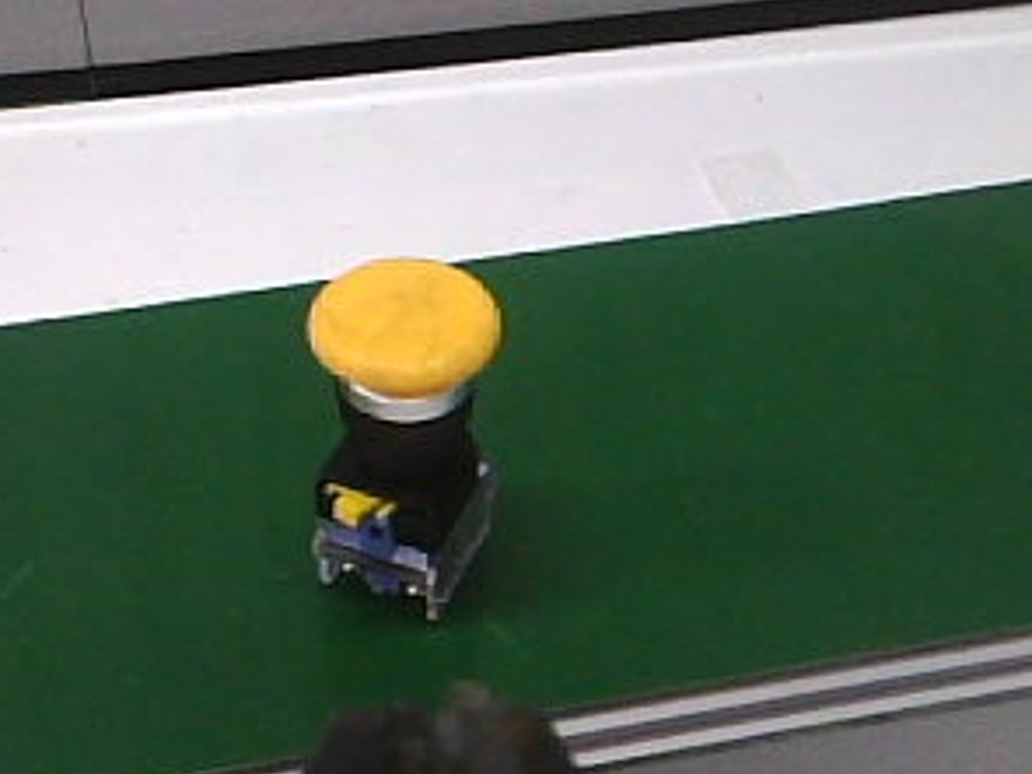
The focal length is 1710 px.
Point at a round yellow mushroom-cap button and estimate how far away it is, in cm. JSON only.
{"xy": [400, 327], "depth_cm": 33.8}
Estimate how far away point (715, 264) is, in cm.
46.4
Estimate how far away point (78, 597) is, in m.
0.381
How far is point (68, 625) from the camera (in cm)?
37.5
